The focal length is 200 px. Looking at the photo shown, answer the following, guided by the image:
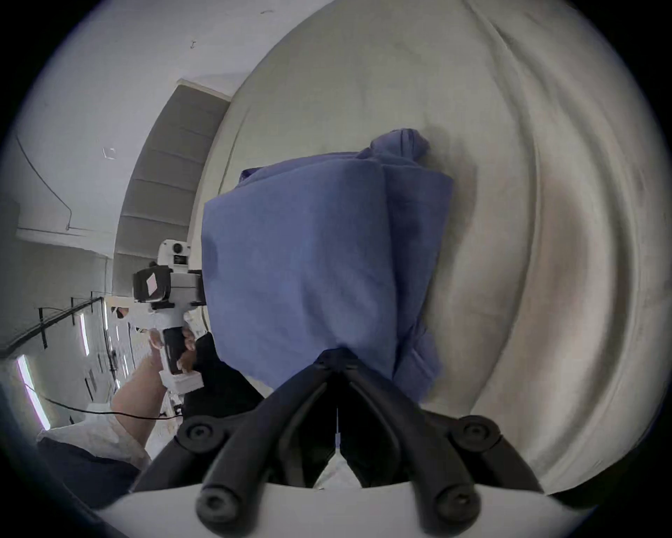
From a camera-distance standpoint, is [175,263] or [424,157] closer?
[424,157]

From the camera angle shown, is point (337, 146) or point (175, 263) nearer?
point (337, 146)

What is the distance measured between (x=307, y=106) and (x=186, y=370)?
1.322 ft

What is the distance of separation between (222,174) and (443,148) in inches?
17.74

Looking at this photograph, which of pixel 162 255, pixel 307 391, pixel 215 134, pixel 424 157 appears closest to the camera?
pixel 307 391

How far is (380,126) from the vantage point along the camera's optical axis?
112mm

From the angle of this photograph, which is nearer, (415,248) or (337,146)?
(415,248)

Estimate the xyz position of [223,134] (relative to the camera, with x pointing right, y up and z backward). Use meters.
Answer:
(-0.394, 0.474, -0.520)

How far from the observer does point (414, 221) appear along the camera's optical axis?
3.83 inches

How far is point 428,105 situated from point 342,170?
7.7cm

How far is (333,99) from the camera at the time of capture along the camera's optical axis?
0.148 metres

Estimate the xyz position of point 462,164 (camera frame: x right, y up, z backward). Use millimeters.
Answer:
(66, 54, -80)

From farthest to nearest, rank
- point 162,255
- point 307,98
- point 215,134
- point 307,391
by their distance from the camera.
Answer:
point 215,134
point 162,255
point 307,98
point 307,391

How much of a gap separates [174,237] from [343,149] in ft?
2.955

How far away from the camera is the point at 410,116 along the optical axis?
98 mm

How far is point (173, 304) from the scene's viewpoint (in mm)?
199

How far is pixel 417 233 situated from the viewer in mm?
96

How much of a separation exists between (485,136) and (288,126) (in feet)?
0.693

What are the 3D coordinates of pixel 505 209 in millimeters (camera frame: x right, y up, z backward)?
(82, 29, -70)

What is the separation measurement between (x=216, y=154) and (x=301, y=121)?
1.756 ft

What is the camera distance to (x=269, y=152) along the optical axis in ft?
0.705

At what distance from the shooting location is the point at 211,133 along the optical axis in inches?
28.99

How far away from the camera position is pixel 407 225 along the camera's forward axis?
0.321 ft
